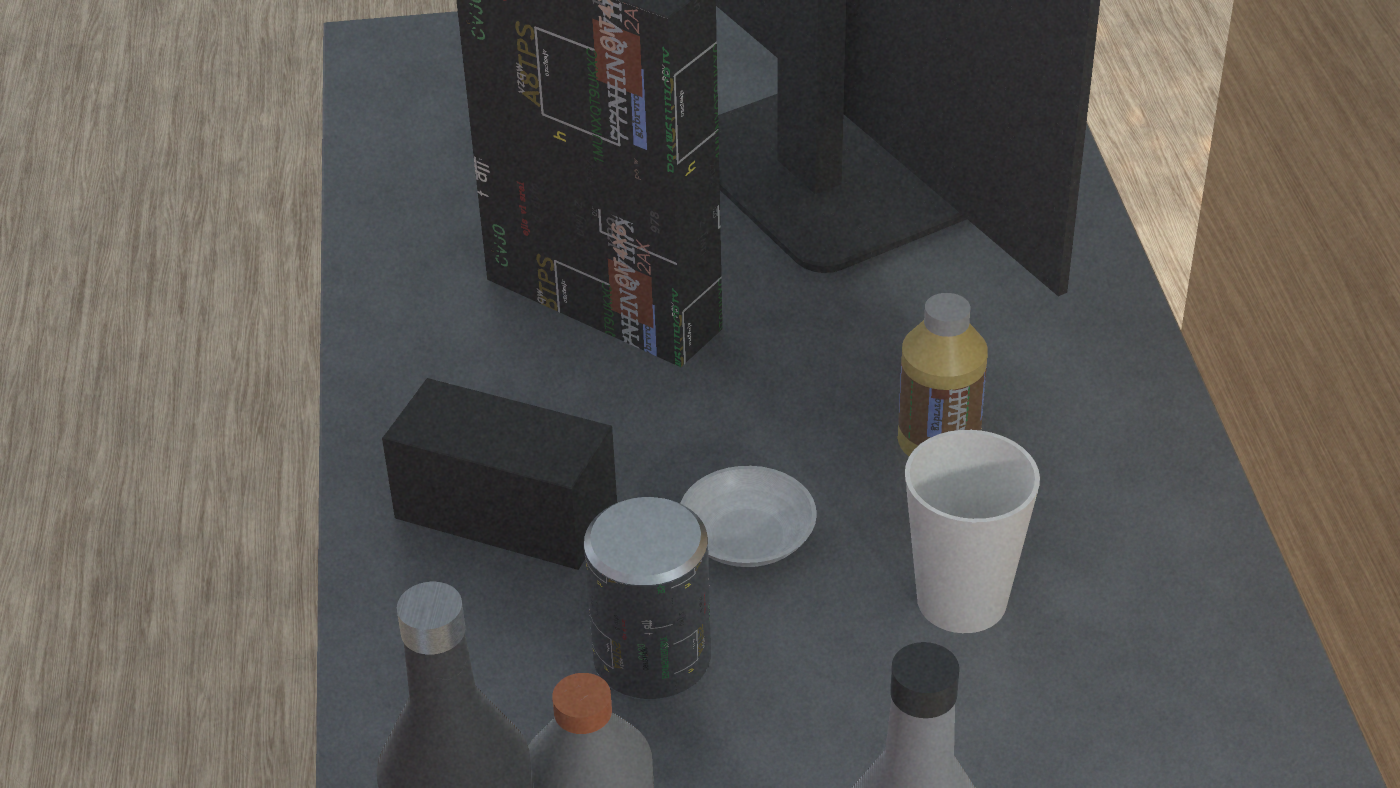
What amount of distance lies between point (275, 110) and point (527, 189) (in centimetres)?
176.1

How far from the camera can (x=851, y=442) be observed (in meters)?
1.528

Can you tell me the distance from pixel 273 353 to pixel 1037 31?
1606 millimetres

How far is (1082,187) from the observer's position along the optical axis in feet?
5.727

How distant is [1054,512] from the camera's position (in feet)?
4.830

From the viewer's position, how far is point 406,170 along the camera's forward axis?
1.784 meters

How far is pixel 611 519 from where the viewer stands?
1.320 m

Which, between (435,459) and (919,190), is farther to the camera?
(919,190)

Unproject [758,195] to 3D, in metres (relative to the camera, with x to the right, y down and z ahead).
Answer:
(0.046, -0.156, 1.730)

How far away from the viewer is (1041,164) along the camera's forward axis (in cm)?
148.4

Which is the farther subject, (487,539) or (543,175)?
(543,175)

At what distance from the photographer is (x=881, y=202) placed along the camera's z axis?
1720mm

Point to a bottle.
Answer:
(941, 373)

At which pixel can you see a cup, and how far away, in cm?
[967, 549], 133.0 cm

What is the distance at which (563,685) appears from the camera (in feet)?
3.710

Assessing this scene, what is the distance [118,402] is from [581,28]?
1.488 m

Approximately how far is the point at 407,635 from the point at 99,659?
1.540 m

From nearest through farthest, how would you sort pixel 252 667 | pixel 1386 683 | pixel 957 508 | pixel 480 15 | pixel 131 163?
pixel 957 508 → pixel 480 15 → pixel 1386 683 → pixel 252 667 → pixel 131 163

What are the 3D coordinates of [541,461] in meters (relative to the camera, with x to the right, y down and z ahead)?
(-0.102, 0.043, 1.411)
